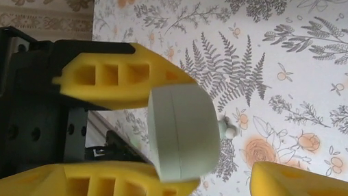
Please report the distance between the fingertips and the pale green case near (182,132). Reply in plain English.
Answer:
roughly 19 mm
